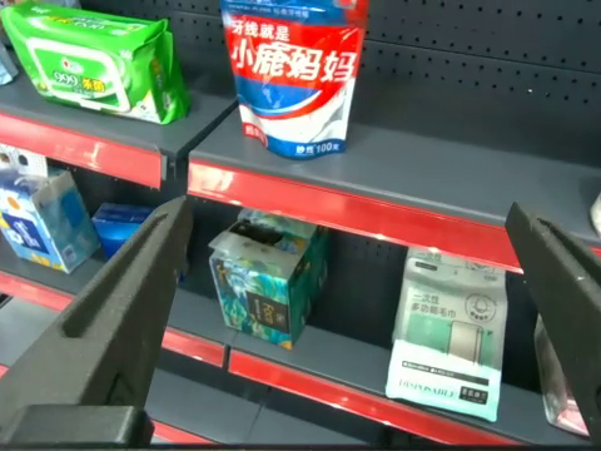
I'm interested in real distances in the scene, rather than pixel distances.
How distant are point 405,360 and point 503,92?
0.414 metres

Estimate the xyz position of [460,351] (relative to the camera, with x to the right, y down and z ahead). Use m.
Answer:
(0.245, 0.194, 0.627)

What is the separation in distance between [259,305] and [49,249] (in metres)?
0.398

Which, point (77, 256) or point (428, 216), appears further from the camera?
point (77, 256)

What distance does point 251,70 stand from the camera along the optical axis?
42.0cm

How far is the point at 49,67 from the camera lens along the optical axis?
1.535 ft

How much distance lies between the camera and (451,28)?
0.537 metres

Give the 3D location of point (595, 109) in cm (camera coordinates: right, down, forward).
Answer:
(38.7, -15.2, 52.9)

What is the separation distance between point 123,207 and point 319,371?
17.19 inches

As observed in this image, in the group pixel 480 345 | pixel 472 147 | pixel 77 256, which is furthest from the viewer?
pixel 77 256

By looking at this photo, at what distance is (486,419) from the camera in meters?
0.599

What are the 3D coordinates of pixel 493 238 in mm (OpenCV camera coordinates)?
(178, 12, 376)

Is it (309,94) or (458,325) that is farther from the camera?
(458,325)

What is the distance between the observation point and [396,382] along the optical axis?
620mm

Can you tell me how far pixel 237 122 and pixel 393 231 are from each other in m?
0.234

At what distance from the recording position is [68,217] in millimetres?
737

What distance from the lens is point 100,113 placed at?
500 millimetres

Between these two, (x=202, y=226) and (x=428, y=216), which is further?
(x=202, y=226)

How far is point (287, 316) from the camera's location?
2.034ft

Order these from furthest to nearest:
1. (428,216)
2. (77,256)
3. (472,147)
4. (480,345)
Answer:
(77,256) > (480,345) > (472,147) > (428,216)

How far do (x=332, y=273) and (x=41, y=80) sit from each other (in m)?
0.544

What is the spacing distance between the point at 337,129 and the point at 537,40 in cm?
30.2

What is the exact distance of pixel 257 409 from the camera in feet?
2.904
